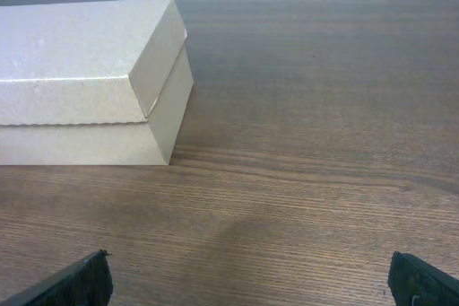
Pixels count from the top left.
Operator: In the wrist camera image, what side-to-side and up-down translation aligns the tool tip with the box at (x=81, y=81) in cm? Digits only. Count right and down as positive.
Robot: -12.3, -3.7
Operator: In gripper-forward terms, how far away is the box from the tips in cm? Digits only.
Robot: 13.8
